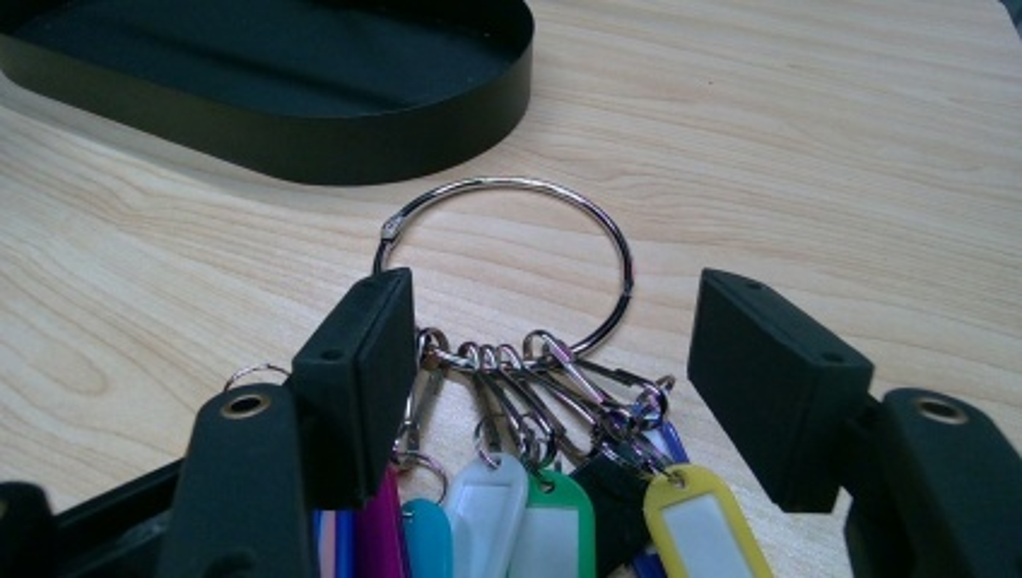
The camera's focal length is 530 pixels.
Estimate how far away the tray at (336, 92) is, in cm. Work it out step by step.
Actual size ≈ 22.3 cm
Opposite edges: (39, 92), (529, 92)
Apparent size = 529 - 39 = 490 px
Distance from the camera = focal length × actual size / apparent size = 530 × 22.3 / 490 = 24.1 cm
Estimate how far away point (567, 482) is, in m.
0.118
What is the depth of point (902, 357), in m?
0.156
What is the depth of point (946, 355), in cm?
15.7
